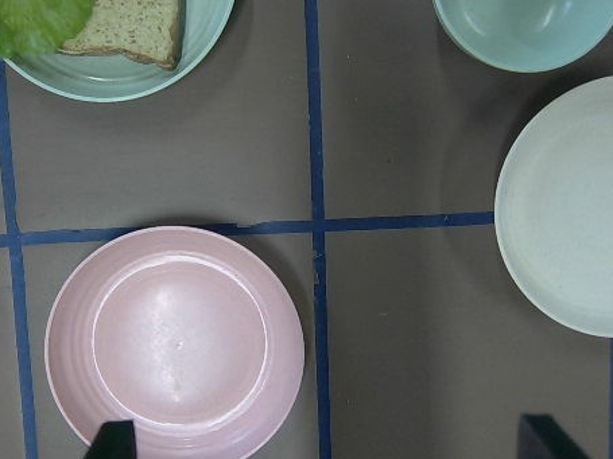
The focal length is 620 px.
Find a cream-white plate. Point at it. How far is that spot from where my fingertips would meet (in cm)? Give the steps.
Where the fingertips would meet: at (322, 432), depth ≈ 16.0 cm
Cream-white plate: at (598, 195), depth ≈ 49.3 cm
Ahead = object depth - fingertip depth = 49.3 - 16.0 = 33.3 cm
Right of the fingertips ≈ 24.4 cm
Down from the fingertips ≈ -6.7 cm
Straight-line distance = √(ahead² + right² + down²) = √(33.3² + 24.4² + (-6.7)²) = 41.8 cm
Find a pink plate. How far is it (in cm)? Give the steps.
Location: (173, 330)
Edges: (61, 290), (290, 410)
Size in pixels = √((290 - 61)² + (410 - 290)²) = 259 px
Physical size ≈ 20.5 cm
Depth = focal length × physical size / size in pixels = 620 × 20.5 / 259 = 49.1 cm
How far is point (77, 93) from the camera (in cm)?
46.5
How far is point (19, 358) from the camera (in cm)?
51.2
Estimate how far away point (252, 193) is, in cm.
49.8
